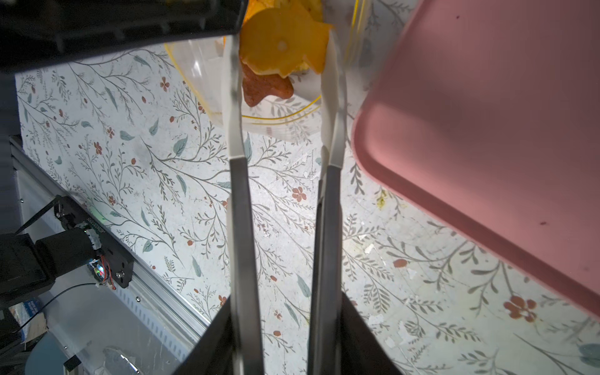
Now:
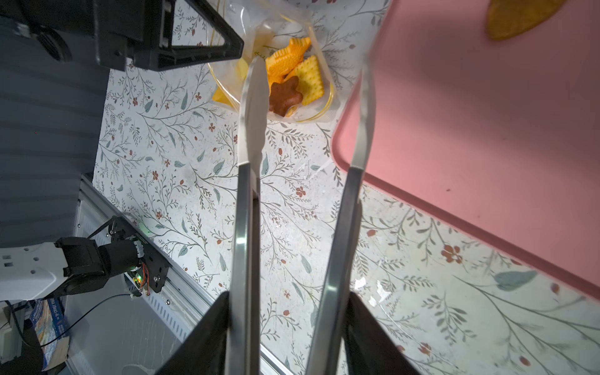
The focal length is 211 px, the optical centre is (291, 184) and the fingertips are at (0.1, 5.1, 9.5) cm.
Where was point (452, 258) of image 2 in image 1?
[519, 314]
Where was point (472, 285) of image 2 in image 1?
[541, 351]
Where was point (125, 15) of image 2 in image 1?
out of view
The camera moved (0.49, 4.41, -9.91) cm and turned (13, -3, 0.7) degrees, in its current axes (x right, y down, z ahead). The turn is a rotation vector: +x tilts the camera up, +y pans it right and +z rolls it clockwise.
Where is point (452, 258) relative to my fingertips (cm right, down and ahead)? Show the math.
In image 1: (519, 314)
Lens distortion: small
Without the rotation = (519, 314) rotated by (-13, 3, -0.7) degrees = (598, 402)
Disparity in x = 598 - 452 = 146 px
Pixels from centre = 598 - 291 = 307 px
Depth = (focal length · move right - pixels from centre · move ahead) / disparity = (211 · 0.49 - 307 · (-9.91)) / 146 = (103.39 - (-3042.37)) / 146 = 3145.76 / 146 = 21.5 cm
Right of the camera ≈ 16.6 cm
Down from the camera ≈ 7.1 cm
Offset = (right, down, depth) - fingertips = (16.6, 7.1, 21.5) - (0.1, 5.1, 9.5) = (16.5, 2.0, 12.0) cm
Would closing now pinch that exact spot? no
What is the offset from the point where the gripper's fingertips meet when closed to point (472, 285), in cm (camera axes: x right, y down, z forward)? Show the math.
In image 1: (541, 351)
Lens distortion: small
Without the rotation = (541, 351) rotated by (-13, 3, -0.7) degrees = (647, 464)
Disparity in y = 464 - 285 = 179 px
Pixels from centre = 464 - 184 = 280 px
Depth = (focal length · move down - pixels from centre · move ahead) / disparity = (211 · 4.41 - 280 · (-9.91)) / 179 = (930.51 - (-2774.8)) / 179 = 3705.31 / 179 = 20.7 cm
Right of the camera ≈ 17.9 cm
Down from the camera ≈ 9.3 cm
Offset = (right, down, depth) - fingertips = (17.9, 9.3, 20.7) - (0.1, 5.1, 9.5) = (17.8, 4.2, 11.2) cm
Would closing now pinch that exact spot? no
